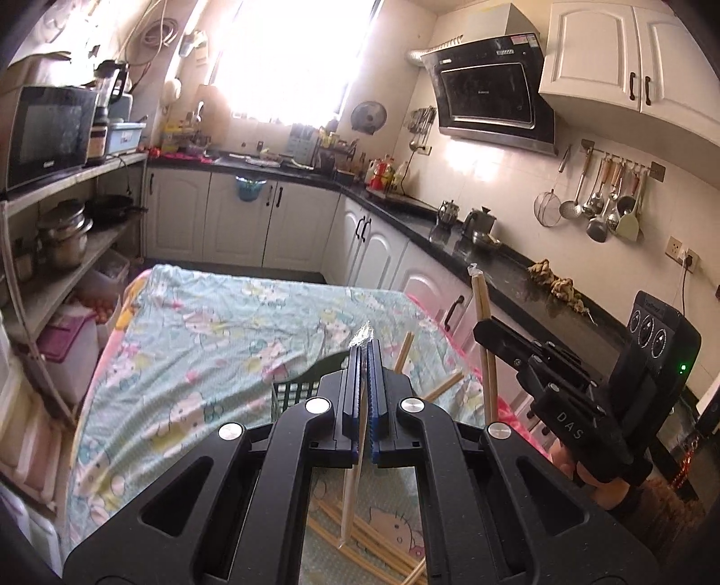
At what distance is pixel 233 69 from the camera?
4.831 ft

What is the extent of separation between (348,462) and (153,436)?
360mm

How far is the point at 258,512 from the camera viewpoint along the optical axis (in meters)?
0.040

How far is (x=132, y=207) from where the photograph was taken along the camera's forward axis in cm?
105.9

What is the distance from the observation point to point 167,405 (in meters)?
0.302

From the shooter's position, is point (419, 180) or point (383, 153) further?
point (383, 153)

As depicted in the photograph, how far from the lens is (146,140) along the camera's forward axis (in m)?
1.190

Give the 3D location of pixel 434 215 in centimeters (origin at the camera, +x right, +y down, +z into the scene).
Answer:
(40.3, -38.7, 143.6)

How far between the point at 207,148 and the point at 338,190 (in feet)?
3.353

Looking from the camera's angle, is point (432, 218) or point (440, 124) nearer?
point (432, 218)

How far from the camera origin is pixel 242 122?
169.1cm

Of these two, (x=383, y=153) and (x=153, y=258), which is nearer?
(x=153, y=258)

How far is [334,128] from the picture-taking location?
195.4cm

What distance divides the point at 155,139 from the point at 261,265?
4.047 feet

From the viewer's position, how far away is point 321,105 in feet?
6.205

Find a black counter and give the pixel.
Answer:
(495, 266)

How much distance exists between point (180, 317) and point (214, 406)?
231mm

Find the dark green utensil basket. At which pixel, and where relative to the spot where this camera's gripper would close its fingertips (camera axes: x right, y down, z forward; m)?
(295,394), offset (-0.076, 0.093, 0.176)

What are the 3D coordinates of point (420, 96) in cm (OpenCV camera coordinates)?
(51.0, -159.1, 189.0)

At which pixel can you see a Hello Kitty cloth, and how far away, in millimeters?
(202, 341), 447 millimeters
